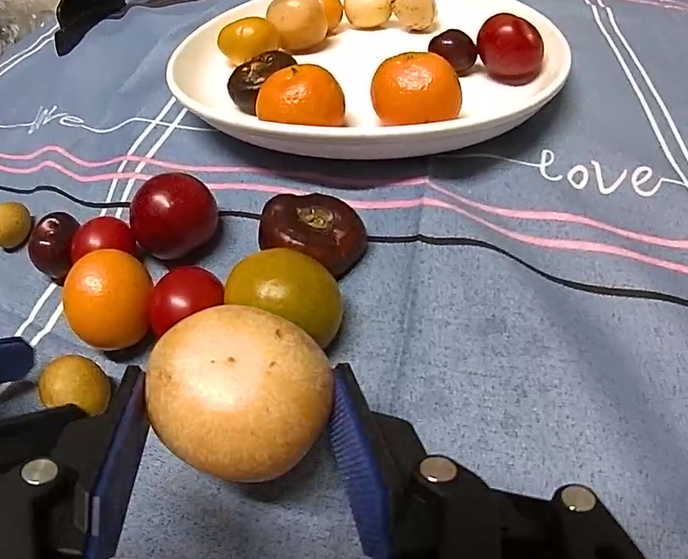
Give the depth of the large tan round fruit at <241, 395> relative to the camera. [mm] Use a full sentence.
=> In this image, the depth of the large tan round fruit at <241, 395> is roughly 99mm.
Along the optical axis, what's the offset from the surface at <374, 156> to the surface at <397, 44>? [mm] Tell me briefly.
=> Depth-wise, the surface at <397, 44> exceeds the surface at <374, 156> by 108mm.
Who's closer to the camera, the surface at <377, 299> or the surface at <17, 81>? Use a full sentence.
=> Depth-wise, of the surface at <377, 299> and the surface at <17, 81>, the nearer is the surface at <377, 299>.
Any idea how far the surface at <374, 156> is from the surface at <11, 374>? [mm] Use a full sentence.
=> Going straight from the surface at <374, 156> to the surface at <11, 374> covers 181mm.
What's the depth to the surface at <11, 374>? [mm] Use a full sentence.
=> The distance between the lens and the surface at <11, 374> is 153mm.
